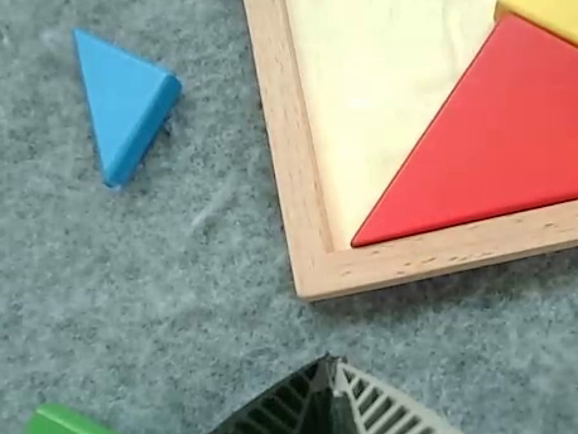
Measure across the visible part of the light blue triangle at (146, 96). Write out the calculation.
True size ≈ 2.4 cm
Opposite edges: (89, 109), (180, 90)
Size in the image = √((180 − 89)² + (109 − 90)²) = 93 px
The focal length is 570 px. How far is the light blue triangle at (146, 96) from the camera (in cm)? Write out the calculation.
Distance from the camera = focal length × true size / size in the image = 570 × 2.4 / 93 = 14.7 cm
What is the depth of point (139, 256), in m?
0.151
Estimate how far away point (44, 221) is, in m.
0.158
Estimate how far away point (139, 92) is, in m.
0.149
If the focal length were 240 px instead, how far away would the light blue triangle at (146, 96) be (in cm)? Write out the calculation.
Distance from the camera = focal length × true size / size in the image = 240 × 2.4 / 93 = 6.2 cm
